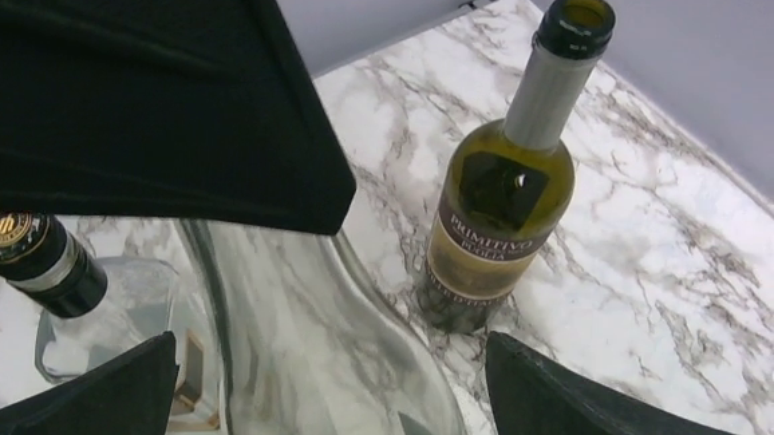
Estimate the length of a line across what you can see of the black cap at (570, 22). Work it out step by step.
True span ~ 2.8 cm
Edge pixels: (546, 10), (608, 41)
Apparent span = sqrt((608 - 546)**2 + (41 - 10)**2) = 69 px
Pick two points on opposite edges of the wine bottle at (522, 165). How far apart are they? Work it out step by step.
True span ~ 6.6 cm
Edge pixels: (471, 133), (570, 196)
Apparent span = sqrt((570 - 471)**2 + (196 - 133)**2) = 117 px
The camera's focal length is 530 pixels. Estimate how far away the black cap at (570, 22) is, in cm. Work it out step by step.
Distance = focal length * true span / apparent span = 530 * 2.8 / 69 = 21.5 cm
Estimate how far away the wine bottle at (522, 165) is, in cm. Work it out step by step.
Distance = focal length * true span / apparent span = 530 * 6.6 / 117 = 29.9 cm
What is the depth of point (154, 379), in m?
0.132
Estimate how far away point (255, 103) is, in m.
0.083
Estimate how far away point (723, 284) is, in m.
0.480
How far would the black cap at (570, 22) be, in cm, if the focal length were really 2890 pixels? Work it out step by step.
Distance = focal length * true span / apparent span = 2890 * 2.8 / 69 = 117.3 cm
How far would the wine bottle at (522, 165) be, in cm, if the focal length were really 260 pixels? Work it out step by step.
Distance = focal length * true span / apparent span = 260 * 6.6 / 117 = 14.7 cm
